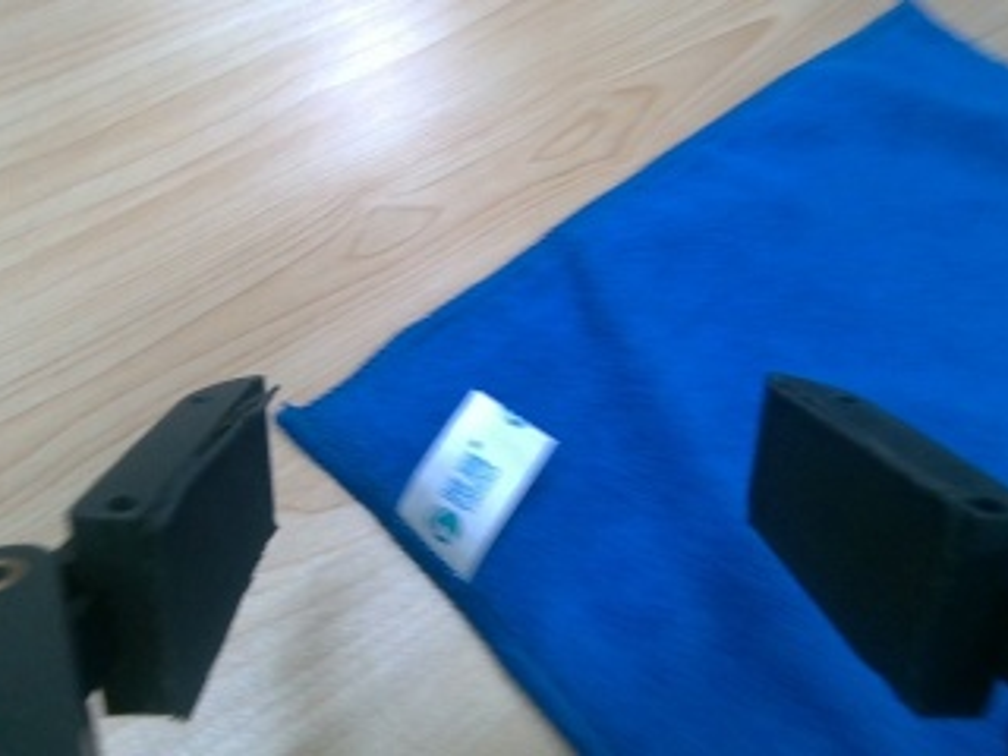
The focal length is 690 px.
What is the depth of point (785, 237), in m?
0.203
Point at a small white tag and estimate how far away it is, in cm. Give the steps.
Position in the image: (489, 448)
Endpoints: (429, 544), (511, 417)
Apparent span = √((511 - 429)² + (544 - 417)²) = 151 px
True span ≈ 3.5 cm
Distance = focal length × true span / apparent span = 690 × 3.5 / 151 = 16.0 cm
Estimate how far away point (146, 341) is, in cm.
17.3
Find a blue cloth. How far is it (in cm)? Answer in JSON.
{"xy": [852, 244], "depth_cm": 20.4}
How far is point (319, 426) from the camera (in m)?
0.164
